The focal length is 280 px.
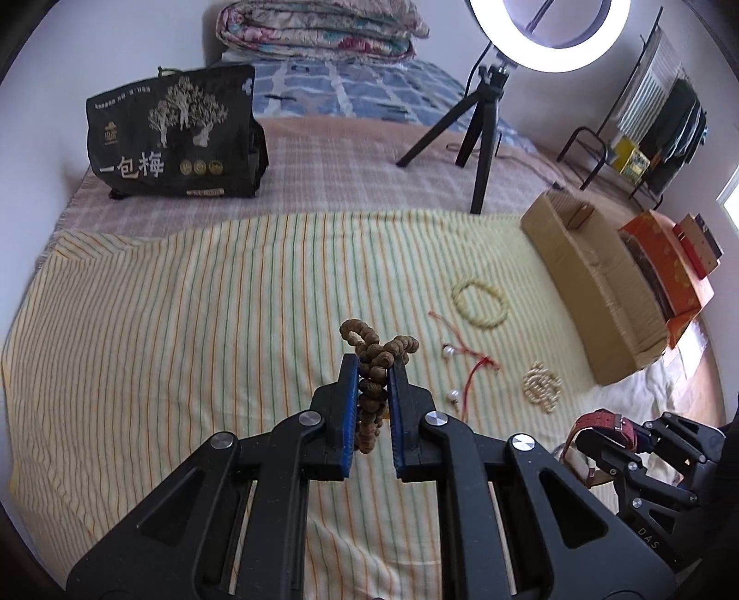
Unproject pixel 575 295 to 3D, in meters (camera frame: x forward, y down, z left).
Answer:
(0.272, 0.005, -0.241)

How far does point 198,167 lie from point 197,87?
87 millimetres

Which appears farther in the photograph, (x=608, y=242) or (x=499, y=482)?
(x=608, y=242)

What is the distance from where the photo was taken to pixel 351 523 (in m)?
0.144

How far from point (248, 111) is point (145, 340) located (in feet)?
0.713

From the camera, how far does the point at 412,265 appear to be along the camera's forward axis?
271 millimetres

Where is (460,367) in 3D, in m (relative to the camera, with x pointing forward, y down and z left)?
(0.224, 0.064, -0.075)

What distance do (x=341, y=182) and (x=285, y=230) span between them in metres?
0.107

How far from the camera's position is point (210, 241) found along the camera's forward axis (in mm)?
236

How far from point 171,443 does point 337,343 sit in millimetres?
152

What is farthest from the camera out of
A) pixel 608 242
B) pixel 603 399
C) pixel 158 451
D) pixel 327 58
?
pixel 327 58

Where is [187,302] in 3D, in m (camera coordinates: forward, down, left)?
(0.201, 0.009, 0.152)

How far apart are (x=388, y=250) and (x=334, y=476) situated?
231mm

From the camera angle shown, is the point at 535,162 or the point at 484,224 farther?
the point at 535,162

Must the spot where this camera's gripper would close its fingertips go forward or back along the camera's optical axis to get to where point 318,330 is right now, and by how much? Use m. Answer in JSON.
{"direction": "forward", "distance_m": 0.086}

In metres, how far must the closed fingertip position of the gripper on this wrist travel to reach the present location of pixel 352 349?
0.087

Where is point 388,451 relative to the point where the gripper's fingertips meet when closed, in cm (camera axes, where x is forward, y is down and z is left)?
(4.8, 7.9, -1.3)

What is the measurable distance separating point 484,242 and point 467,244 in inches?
1.17

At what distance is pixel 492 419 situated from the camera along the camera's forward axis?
0.667 ft

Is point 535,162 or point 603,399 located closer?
point 603,399

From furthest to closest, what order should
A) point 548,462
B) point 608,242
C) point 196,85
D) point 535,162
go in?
point 535,162
point 608,242
point 196,85
point 548,462

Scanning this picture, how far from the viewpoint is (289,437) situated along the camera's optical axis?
2.67 inches

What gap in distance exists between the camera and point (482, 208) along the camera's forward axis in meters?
0.363

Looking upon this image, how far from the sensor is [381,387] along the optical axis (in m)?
0.113

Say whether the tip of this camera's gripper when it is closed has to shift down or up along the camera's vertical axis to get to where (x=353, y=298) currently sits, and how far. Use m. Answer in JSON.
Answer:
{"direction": "up", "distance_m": 0.028}

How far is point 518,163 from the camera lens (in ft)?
1.623

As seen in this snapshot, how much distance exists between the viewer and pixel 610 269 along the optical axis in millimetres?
339
